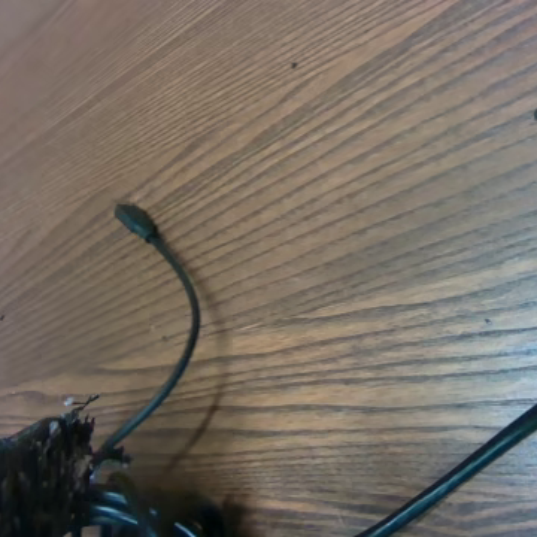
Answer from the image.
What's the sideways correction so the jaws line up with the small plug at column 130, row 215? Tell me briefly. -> Approximately 4.4in left.
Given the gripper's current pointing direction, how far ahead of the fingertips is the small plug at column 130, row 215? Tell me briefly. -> About 7.5in.
